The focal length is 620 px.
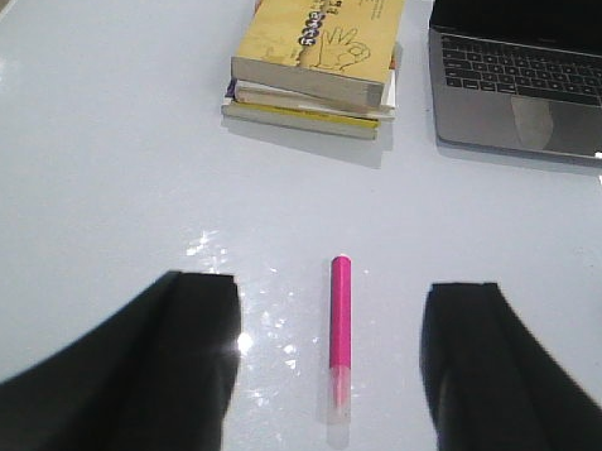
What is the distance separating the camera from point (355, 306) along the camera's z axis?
0.48 m

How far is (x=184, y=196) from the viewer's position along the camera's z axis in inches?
20.97

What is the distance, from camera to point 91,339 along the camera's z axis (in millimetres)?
92

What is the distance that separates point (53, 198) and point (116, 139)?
0.271ft

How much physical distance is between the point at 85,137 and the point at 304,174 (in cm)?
20.0

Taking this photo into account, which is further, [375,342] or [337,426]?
[375,342]

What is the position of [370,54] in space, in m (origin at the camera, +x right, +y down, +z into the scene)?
(0.066, -0.163, 0.578)

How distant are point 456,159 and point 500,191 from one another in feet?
0.17

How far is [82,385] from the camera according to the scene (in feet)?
0.26

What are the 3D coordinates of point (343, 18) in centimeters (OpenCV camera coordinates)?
(4.4, -21.2, 62.0)

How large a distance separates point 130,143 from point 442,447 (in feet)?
1.68

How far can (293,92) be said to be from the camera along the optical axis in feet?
1.91

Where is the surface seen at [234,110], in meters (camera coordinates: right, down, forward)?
(-0.065, -0.111, 0.598)

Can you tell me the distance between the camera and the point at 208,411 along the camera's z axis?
0.09 meters

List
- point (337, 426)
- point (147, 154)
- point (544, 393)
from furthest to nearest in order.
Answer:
point (147, 154) > point (337, 426) > point (544, 393)

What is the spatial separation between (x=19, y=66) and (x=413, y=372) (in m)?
0.48

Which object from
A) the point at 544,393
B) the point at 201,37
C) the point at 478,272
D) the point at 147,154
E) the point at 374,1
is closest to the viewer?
the point at 544,393

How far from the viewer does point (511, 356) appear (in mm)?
91

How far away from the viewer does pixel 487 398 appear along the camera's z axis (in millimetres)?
83

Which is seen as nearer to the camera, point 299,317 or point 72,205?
point 299,317

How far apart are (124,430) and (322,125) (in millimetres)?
529

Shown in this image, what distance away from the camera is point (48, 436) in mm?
69
